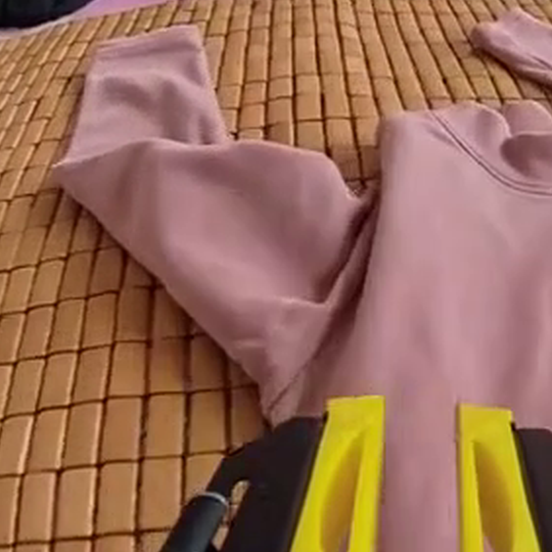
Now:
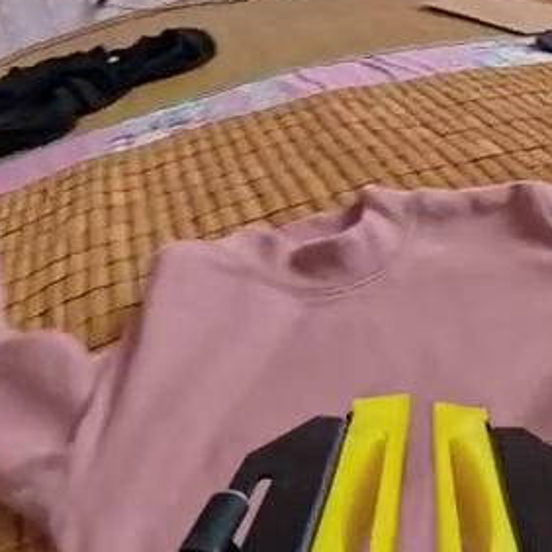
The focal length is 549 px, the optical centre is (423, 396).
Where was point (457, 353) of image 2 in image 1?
out of view
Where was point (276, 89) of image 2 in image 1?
out of view
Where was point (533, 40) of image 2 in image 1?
out of view
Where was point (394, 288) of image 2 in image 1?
out of view
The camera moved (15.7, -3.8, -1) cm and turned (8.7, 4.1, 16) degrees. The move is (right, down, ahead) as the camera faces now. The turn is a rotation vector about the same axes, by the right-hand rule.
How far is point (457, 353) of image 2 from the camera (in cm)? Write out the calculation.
In image 1: out of view, so can't triangulate
Depth by eye ≈ 42.1 cm
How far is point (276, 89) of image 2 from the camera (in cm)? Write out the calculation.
In image 1: out of view, so can't triangulate
Depth by eye ≈ 80.4 cm
